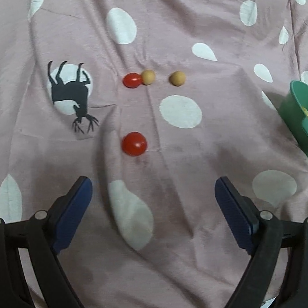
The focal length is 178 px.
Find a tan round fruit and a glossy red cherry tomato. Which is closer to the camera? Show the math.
Tan round fruit: pixel (148, 77), depth ~ 29.3 cm
Glossy red cherry tomato: pixel (134, 143), depth ~ 20.6 cm
Comparison: 20.6 < 29.3
Closer to the camera: glossy red cherry tomato
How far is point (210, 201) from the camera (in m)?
0.176
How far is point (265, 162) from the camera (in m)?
0.229
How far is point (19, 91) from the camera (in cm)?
19.7
